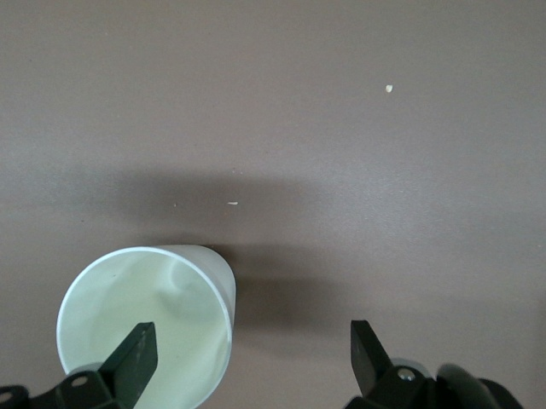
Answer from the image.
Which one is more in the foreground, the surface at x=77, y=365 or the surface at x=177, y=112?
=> the surface at x=77, y=365
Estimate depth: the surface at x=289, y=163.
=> 21.8 centimetres
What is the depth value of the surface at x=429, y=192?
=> 21.5 centimetres
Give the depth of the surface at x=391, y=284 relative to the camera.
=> 21.7 centimetres
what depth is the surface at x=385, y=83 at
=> 21.6 centimetres
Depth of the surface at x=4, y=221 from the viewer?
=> 22.5 centimetres
